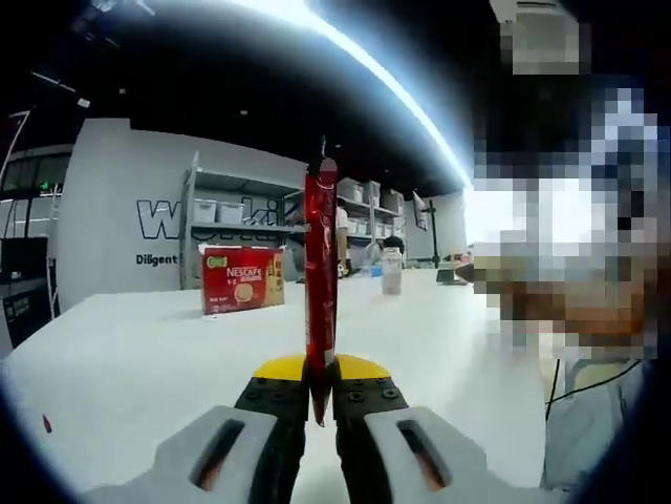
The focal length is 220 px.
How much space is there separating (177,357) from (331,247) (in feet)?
0.998

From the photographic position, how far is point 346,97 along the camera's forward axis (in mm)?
2158

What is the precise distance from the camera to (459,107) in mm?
2122

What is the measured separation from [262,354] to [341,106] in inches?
113.30

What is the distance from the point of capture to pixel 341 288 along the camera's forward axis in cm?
98.6

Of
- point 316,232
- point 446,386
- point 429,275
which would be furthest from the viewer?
point 429,275

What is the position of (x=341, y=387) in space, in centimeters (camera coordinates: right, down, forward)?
(0.6, 5.1, 7.3)

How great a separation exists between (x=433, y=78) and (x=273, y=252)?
2651 mm

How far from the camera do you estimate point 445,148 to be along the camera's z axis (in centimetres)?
290.2

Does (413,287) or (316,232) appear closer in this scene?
(316,232)

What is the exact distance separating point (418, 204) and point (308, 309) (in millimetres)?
2345

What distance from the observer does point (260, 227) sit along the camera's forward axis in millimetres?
2402

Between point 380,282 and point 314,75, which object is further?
point 314,75

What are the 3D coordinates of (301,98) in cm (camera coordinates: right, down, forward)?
(-29.8, -183.3, 211.4)

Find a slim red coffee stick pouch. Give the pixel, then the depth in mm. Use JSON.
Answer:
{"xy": [320, 274], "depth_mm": 94}

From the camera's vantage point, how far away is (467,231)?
4.615 m

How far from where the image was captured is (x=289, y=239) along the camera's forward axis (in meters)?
3.340

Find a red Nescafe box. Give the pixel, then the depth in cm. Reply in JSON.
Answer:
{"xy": [244, 277], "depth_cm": 56.2}

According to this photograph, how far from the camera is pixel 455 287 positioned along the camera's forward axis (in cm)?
78.7

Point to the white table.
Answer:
[147,357]

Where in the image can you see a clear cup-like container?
(392, 270)
